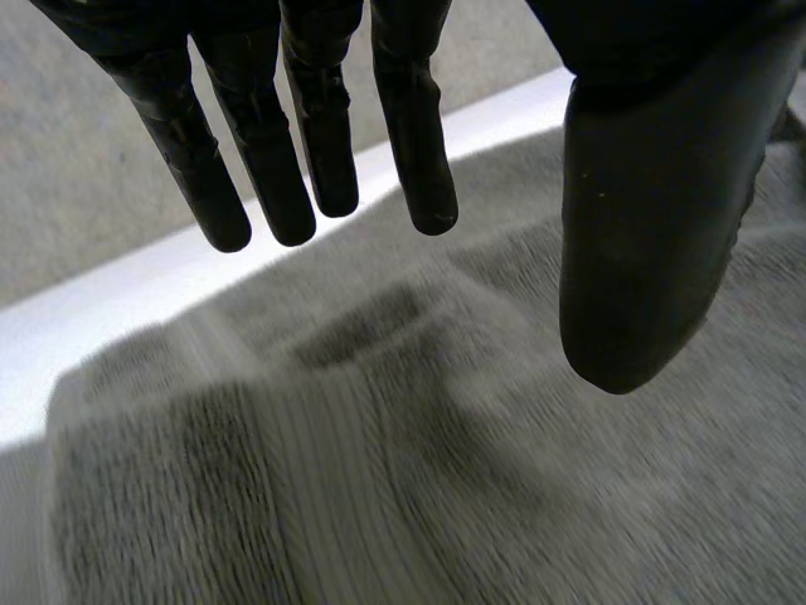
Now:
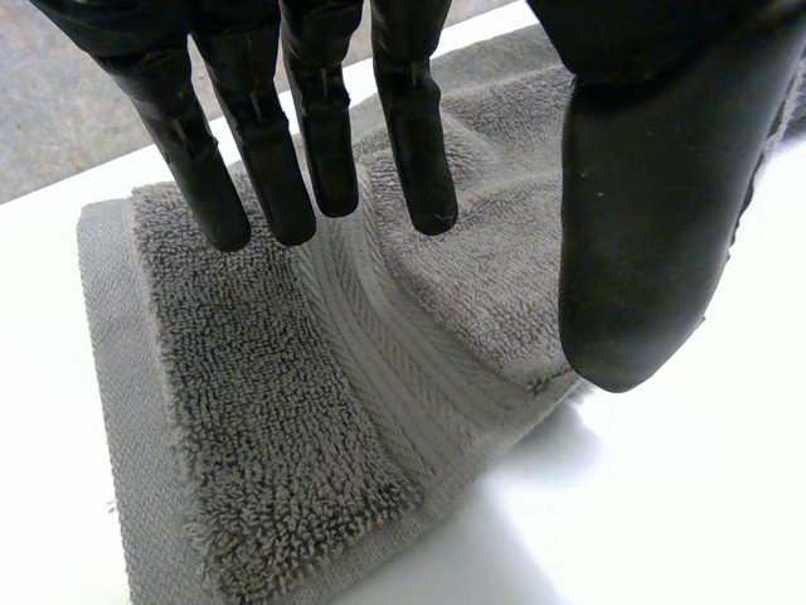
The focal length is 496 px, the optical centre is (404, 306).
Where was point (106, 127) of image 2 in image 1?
[87, 236]
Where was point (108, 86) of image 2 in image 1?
[91, 195]
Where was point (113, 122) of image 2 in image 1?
[96, 231]
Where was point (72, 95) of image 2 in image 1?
[52, 206]
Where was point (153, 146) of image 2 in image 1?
[137, 253]
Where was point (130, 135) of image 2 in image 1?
[113, 242]
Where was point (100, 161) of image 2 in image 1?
[80, 271]
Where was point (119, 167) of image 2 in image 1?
[99, 277]
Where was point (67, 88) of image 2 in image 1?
[47, 200]
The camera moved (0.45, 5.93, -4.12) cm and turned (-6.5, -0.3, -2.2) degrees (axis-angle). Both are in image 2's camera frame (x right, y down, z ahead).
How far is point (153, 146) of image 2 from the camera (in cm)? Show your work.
In image 1: (137, 253)
Lens distortion: small
Without the rotation = (137, 253) rotated by (6.5, 0.3, 2.2) degrees = (138, 185)
Disparity in y = 185 - 146 = 39 px
Pixels from centre = 185 - 306 = -121 px
Depth = (focal length * move down - pixels from centre * move ahead) / disparity = (496 * 5.93 - (-121) * (-4.12)) / 39 = (2941.28 - 498.52) / 39 = 2442.76 / 39 = 62.6 cm
